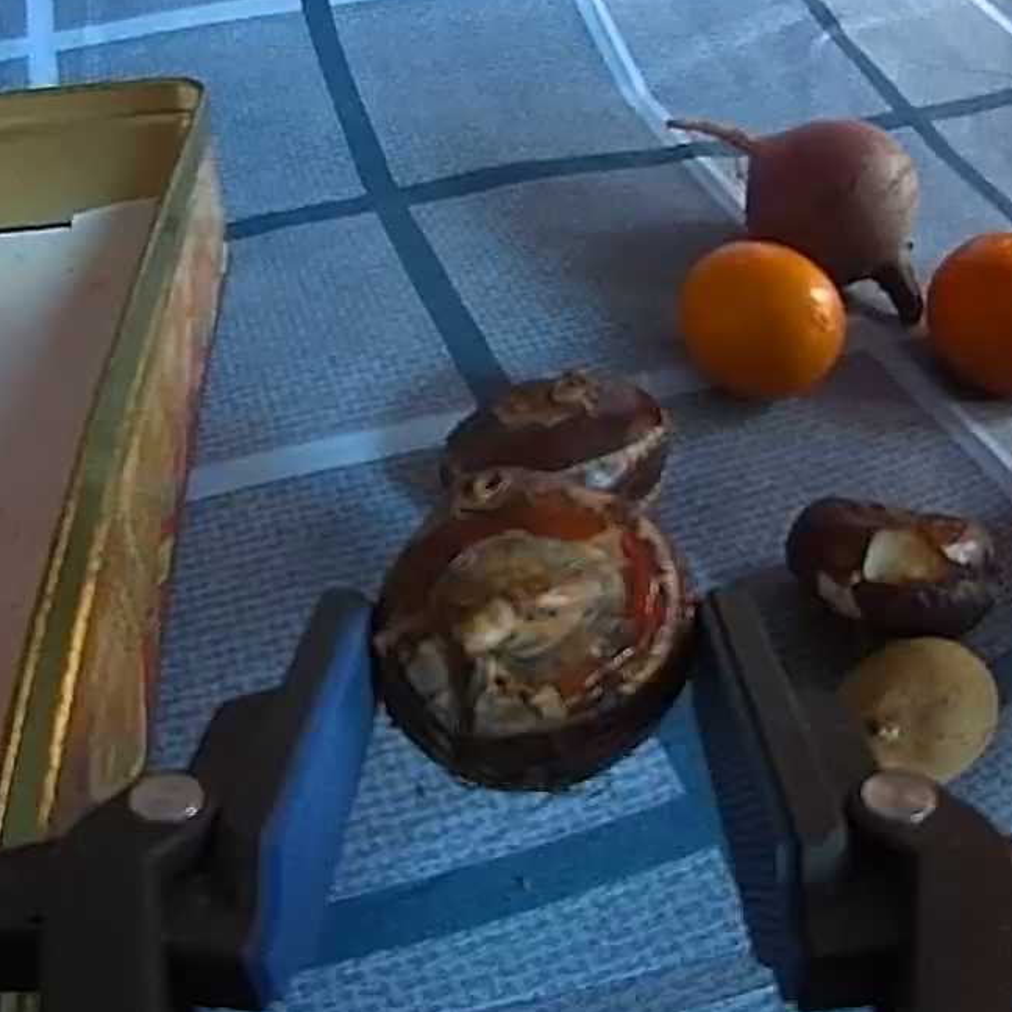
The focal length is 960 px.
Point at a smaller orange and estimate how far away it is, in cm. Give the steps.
Position in the image: (764, 319)
Edges: (680, 318), (844, 318)
Size in the image = 844 - 680 = 164 px
Real size ~ 3.9 cm
Depth = focal length * real size / size in the image = 960 * 3.9 / 164 = 22.8 cm
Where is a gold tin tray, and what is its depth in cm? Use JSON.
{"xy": [35, 156], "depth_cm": 24.9}
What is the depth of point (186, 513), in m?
0.191
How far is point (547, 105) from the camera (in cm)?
33.0
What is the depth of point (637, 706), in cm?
10.3
